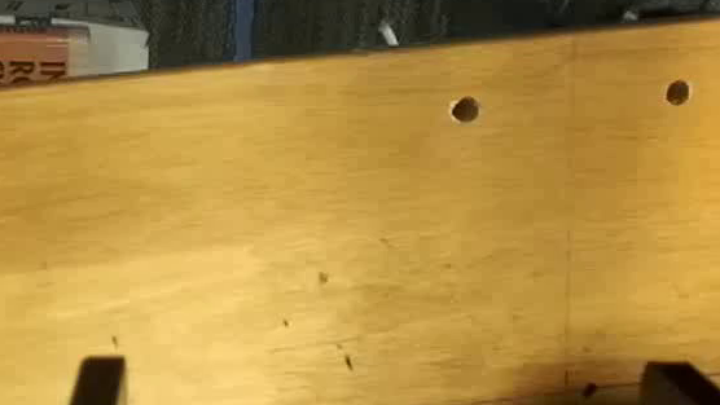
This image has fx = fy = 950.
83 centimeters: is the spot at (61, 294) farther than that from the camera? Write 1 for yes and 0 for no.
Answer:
0
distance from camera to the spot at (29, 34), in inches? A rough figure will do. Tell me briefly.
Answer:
The spot at (29, 34) sits 33 inches from the camera.
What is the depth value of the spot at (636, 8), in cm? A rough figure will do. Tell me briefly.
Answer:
The z-distance from the camera to the spot at (636, 8) is 135 centimeters.
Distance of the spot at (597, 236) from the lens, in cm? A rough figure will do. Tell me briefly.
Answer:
In camera coordinates, the spot at (597, 236) has a depth of 39 centimeters.
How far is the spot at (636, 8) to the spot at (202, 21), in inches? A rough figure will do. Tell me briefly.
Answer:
The spot at (636, 8) and the spot at (202, 21) are 23 inches apart.
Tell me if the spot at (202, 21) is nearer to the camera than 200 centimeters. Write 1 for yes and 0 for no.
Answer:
1
